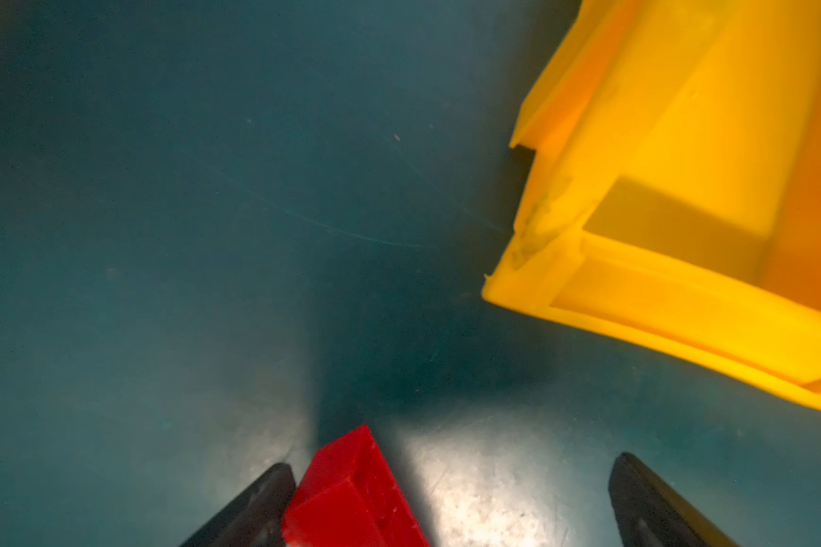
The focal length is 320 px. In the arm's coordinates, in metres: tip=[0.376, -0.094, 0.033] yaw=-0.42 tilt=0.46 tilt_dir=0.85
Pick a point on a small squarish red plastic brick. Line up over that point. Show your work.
Small squarish red plastic brick: pixel (347, 508)
Going straight down, the gripper lands at: (441, 422)
Error right in the image ≈ -0.027 m
Error up in the image ≈ -0.003 m
Image right, in the arm's axes = (cos(yaw), sin(yaw)) = (cos(-0.42), sin(-0.42)) = (0.913, -0.408)
Image up, in the arm's axes = (-sin(yaw), cos(yaw)) = (0.408, 0.913)
Move = error right × image right + error up × image up = -0.027 × (0.913, -0.408) + (-0.003) × (0.408, 0.913) = (-0.026, 0.008) m
Goal = tip + move = (0.376, -0.094) + (-0.026, 0.008) = (0.350, -0.086) m
Length of the move = √((-0.026)² + 0.008²) = 0.027 m
Lined up to begin with (within 0.02 m)? 0.027 ≥ 0.02, so no
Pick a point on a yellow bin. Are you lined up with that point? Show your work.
Yellow bin: pixel (709, 227)
Going straight down, the gripper lands at: (441, 422)
Error right in the image ≈ 0.105 m
Error up in the image ≈ 0.066 m
Image right, in the arm's axes = (cos(yaw), sin(yaw)) = (cos(-0.42), sin(-0.42)) = (0.913, -0.408)
Image up, in the arm's axes = (-sin(yaw), cos(yaw)) = (0.408, 0.913)
Move = error right × image right + error up × image up = 0.105 × (0.913, -0.408) + 0.066 × (0.408, 0.913) = (0.123, 0.017) m
Goal = tip + move = (0.376, -0.094) + (0.123, 0.017) = (0.499, -0.077) m
Length of the move = √(0.123² + 0.017²) = 0.124 m
Lined up (within 0.02 m)? 0.124 ≥ 0.02, so no
